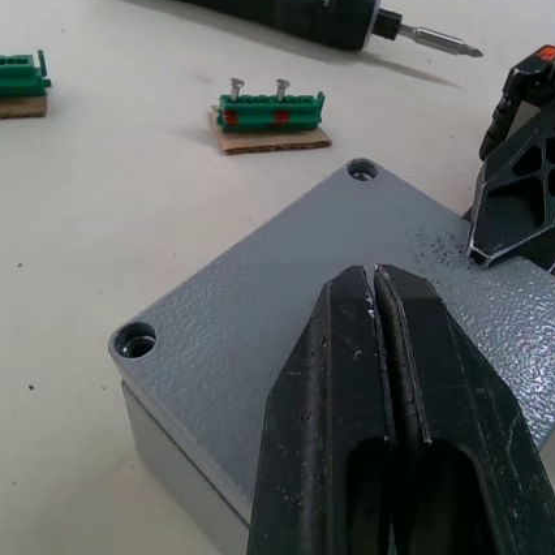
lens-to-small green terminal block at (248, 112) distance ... 216 mm.
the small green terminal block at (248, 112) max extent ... 46 mm.
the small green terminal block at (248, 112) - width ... 15 mm.
